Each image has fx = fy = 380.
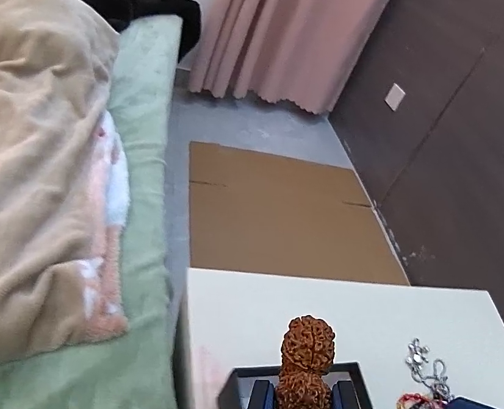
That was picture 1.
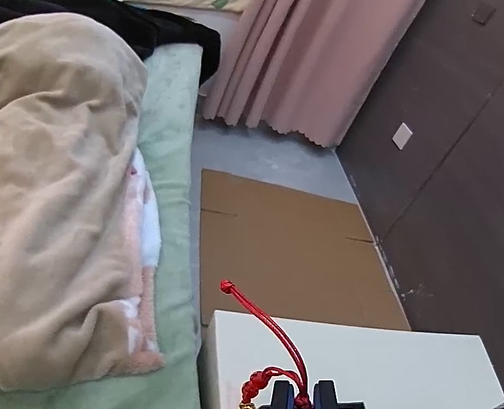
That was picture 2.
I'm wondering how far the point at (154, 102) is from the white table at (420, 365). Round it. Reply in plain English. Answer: It's about 69 cm.
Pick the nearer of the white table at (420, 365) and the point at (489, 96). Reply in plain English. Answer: The white table at (420, 365), I think.
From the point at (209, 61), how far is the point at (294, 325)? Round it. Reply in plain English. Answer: Close to 107 cm.
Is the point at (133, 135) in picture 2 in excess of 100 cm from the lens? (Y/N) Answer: N
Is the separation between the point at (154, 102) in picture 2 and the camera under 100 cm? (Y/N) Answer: Y
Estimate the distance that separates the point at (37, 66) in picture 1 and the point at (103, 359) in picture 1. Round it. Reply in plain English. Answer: I get 39 cm.
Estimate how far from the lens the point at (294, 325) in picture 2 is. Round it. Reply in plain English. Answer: Somewhere near 42 cm.
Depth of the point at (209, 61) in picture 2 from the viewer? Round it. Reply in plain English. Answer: About 125 cm.
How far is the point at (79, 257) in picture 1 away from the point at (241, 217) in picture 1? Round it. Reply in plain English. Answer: I'd say 84 cm.
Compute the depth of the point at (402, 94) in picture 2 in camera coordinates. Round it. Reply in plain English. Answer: Depth: 148 cm.
